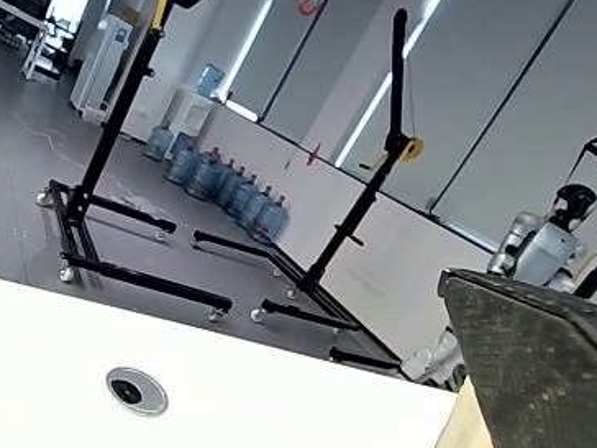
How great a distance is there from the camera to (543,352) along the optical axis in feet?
0.250

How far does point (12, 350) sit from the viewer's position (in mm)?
360

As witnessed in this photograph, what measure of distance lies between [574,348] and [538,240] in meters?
2.235

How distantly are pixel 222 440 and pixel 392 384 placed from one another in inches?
15.88

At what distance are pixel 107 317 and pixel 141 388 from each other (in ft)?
0.332

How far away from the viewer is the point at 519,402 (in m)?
0.080

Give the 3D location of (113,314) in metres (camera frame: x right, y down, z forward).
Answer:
(-0.192, 0.095, 0.495)

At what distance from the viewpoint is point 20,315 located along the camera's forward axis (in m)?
0.403

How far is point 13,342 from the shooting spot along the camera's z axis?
371mm

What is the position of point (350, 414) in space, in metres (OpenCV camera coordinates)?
(0.058, 0.223, 0.595)

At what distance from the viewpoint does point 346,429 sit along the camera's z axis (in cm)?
56.0

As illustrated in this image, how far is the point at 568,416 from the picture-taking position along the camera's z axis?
71mm

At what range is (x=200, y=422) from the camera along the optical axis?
41.8 centimetres

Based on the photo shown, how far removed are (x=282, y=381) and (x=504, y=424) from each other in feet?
1.698

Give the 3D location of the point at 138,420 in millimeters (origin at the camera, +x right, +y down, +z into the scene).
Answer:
(-126, 156, 375)

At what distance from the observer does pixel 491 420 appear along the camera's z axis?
85mm

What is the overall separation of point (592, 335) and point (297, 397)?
0.524 m
